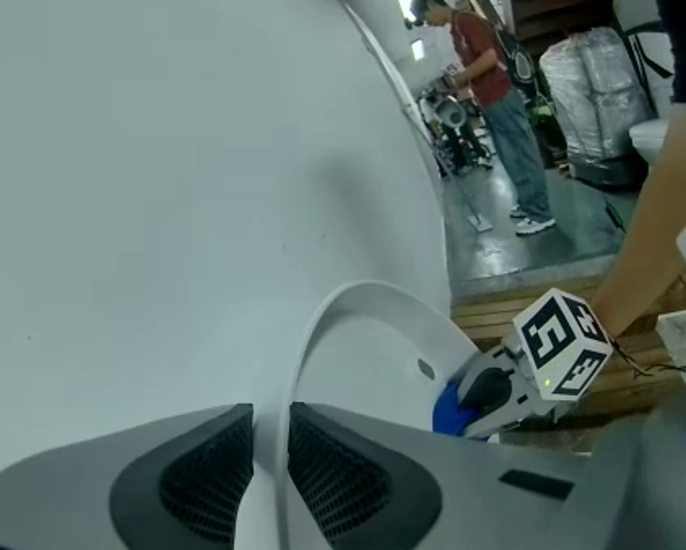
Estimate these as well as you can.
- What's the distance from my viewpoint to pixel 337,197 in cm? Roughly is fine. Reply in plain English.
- 36 cm or so.
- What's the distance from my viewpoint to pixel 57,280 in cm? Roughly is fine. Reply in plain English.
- 7 cm or so.
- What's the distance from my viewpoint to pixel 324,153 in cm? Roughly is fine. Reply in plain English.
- 36 cm or so.
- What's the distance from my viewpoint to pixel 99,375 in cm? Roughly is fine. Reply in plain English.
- 8 cm or so.
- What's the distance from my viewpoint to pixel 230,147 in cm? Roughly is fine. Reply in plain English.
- 20 cm or so.
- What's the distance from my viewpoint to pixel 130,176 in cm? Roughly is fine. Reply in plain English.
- 11 cm or so.
